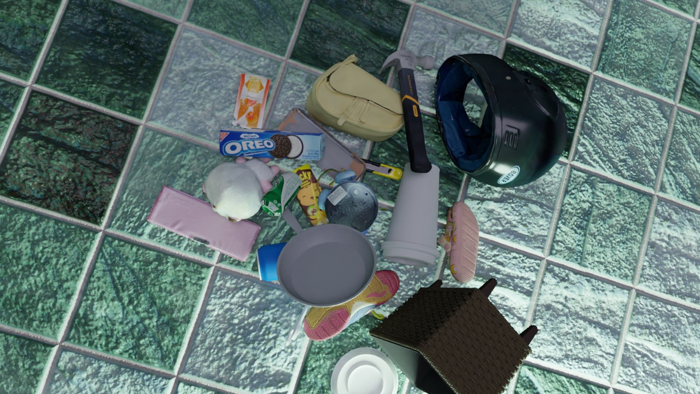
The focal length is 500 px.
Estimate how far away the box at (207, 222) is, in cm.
110.6
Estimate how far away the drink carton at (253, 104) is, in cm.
114.7
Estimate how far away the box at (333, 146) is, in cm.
114.1
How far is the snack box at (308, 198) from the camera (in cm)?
114.9
